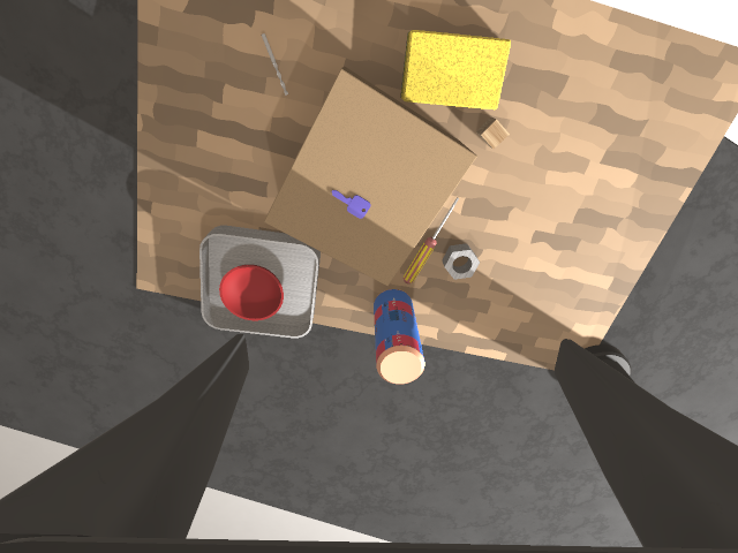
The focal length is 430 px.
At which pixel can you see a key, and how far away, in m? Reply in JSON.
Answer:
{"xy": [354, 204], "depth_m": 0.424}

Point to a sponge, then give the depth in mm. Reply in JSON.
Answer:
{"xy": [453, 69], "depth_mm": 428}

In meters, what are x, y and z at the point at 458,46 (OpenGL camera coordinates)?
(0.087, 0.224, -0.419)

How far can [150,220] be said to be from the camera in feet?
1.727

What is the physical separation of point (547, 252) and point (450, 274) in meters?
0.127

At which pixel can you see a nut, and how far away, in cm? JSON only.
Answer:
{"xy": [464, 269], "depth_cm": 55.2}

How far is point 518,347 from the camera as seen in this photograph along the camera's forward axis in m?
0.623

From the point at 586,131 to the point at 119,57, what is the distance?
0.512 meters

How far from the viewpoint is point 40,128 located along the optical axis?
0.478m

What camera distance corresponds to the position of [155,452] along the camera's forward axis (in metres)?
0.086

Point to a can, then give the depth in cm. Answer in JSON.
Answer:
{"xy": [397, 338], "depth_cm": 47.1}

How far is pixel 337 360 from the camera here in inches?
24.84

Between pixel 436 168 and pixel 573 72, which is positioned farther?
pixel 573 72

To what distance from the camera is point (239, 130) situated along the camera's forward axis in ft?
1.575

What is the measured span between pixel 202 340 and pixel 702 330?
71.7 cm

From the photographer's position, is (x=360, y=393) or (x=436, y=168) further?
(x=360, y=393)

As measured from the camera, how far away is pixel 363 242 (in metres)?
0.446

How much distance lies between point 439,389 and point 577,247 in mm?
286

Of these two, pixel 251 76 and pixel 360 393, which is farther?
pixel 360 393

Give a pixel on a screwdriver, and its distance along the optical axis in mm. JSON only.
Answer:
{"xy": [424, 252], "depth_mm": 537}

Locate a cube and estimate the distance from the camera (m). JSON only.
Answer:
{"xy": [492, 133], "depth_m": 0.464}

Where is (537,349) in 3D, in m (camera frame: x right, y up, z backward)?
(0.246, -0.107, -0.625)

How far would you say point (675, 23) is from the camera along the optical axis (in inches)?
45.95
